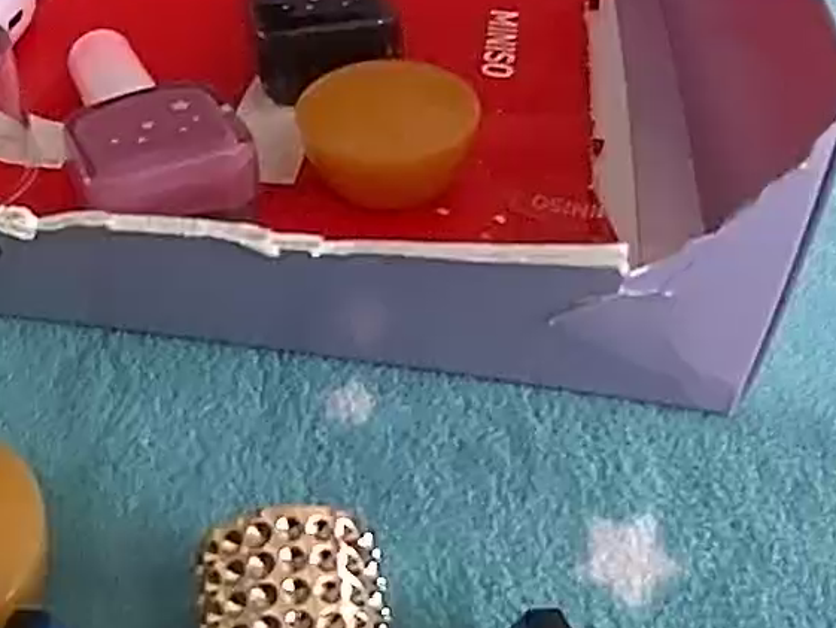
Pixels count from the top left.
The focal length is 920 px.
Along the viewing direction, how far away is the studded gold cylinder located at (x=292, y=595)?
109 millimetres or so.

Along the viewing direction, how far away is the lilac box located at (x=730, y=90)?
159 millimetres or so.

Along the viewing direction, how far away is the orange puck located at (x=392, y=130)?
169 millimetres or so.

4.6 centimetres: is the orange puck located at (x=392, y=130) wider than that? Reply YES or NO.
NO

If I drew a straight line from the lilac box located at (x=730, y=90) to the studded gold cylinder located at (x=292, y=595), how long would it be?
Approximately 132 millimetres.

